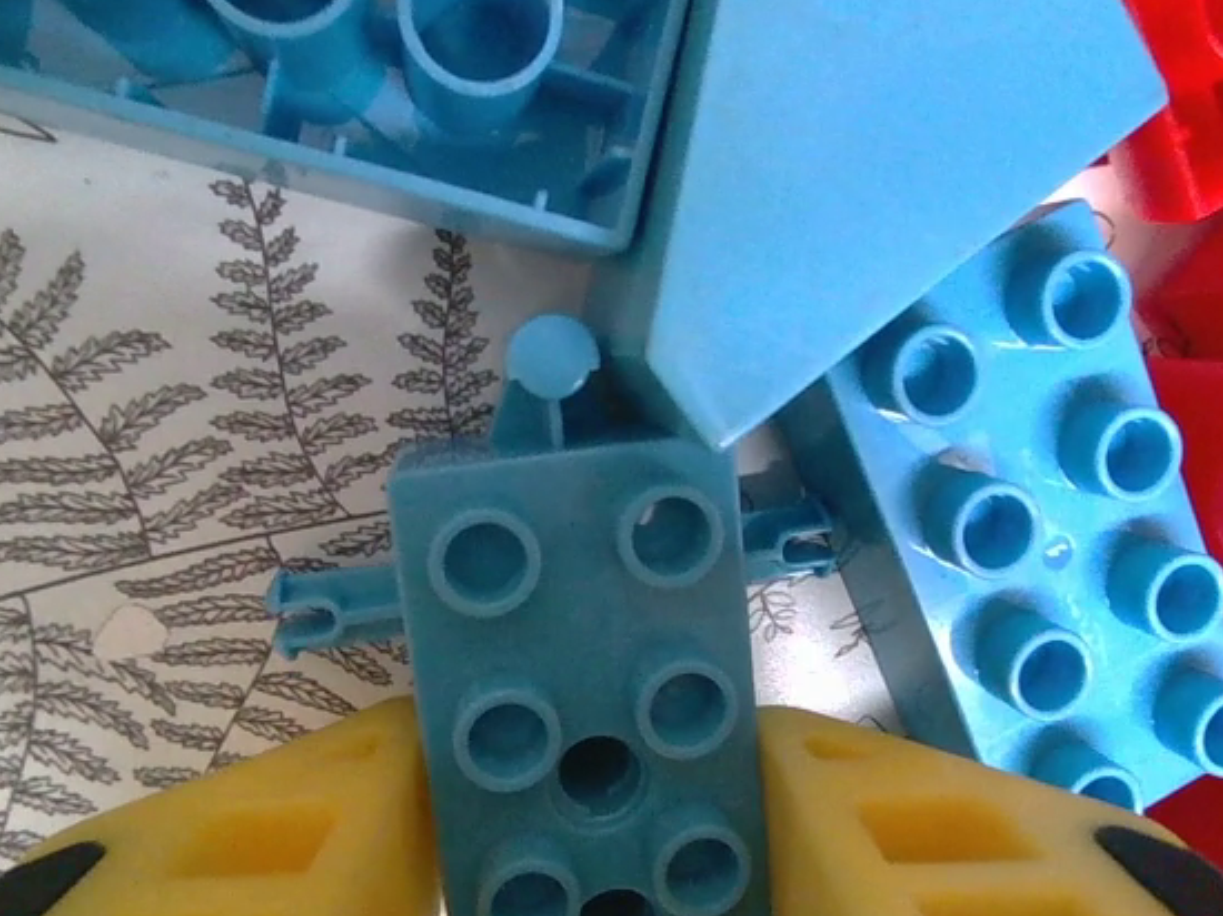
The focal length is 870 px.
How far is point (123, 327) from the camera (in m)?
0.087
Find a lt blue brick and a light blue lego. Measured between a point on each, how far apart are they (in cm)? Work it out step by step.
Lt blue brick: at (577, 625), depth ≈ 7.5 cm
Light blue lego: at (990, 447), depth ≈ 8.3 cm
Gap in the image plane ≈ 4.2 cm
Depth gap = 8.3 − 7.5 = 0.8 cm
Distance = √(gap in the image plane² + depth gap²) = √(4.2² + 0.8²) = 4.3 cm
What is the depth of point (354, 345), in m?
0.091
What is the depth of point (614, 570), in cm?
7.5
